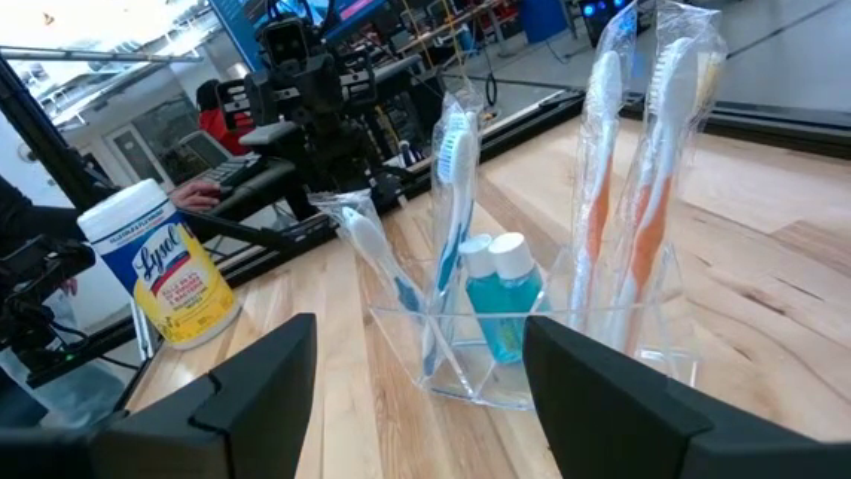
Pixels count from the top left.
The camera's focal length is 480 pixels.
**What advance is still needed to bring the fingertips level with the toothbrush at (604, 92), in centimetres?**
16.6 centimetres or so.

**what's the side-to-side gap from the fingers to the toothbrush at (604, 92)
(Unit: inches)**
Should be 4.2 inches to the right.

